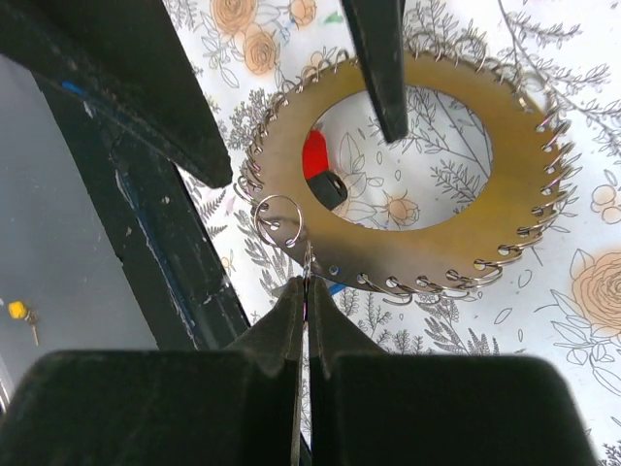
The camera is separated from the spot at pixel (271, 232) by 167 millimeters.
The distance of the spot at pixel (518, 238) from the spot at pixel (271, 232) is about 99 millimeters.
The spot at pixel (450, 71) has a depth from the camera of 187 millimeters.
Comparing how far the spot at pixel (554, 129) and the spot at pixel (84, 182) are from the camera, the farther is the spot at pixel (84, 182).
